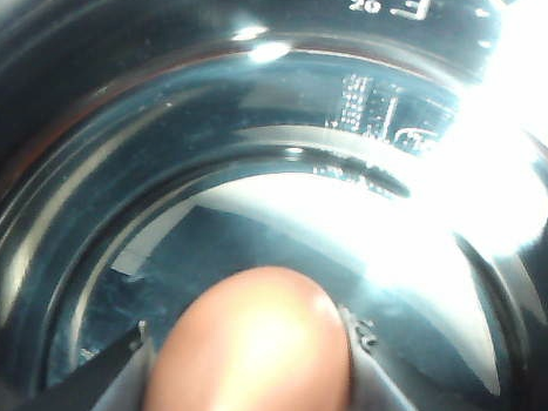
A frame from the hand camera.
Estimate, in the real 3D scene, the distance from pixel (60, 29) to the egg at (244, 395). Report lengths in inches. 3.6 inches.
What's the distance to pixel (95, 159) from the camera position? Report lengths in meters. 0.155 meters.
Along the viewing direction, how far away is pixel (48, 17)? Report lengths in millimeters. 119 millimeters.
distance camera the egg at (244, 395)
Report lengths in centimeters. 9.3 centimeters.
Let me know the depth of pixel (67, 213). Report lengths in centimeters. 15.7 centimeters.
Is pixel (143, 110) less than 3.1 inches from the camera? No.
